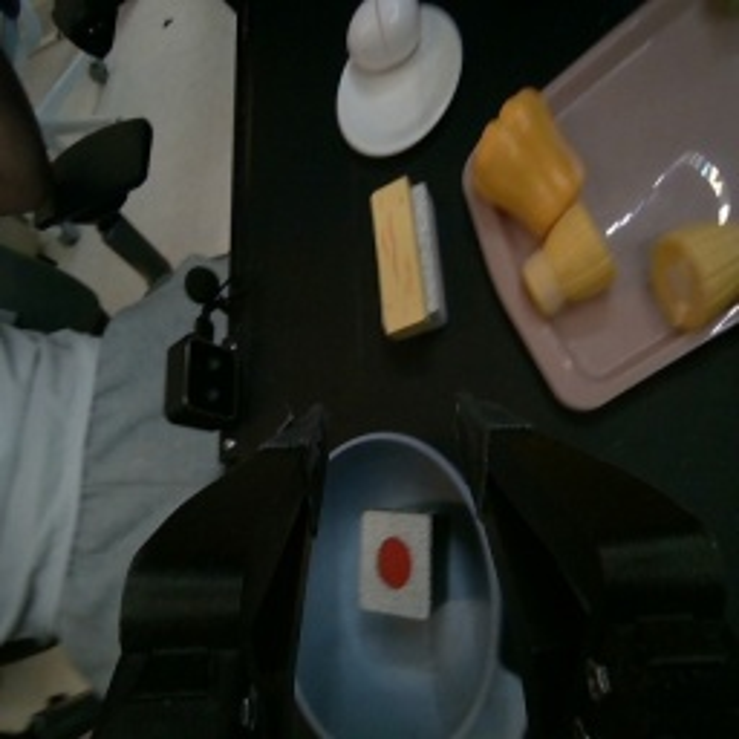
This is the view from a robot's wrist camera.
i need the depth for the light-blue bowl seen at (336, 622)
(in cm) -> 27.5 centimetres or so.
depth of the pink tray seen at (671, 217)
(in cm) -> Close to 25.1 centimetres.
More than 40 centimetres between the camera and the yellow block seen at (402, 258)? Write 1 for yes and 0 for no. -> 0
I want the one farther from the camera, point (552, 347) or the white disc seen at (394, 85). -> The white disc seen at (394, 85).
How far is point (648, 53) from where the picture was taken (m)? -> Roughly 0.275 metres from the viewpoint.
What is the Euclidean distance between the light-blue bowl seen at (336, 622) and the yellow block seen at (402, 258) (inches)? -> It comes to 6.9 inches.
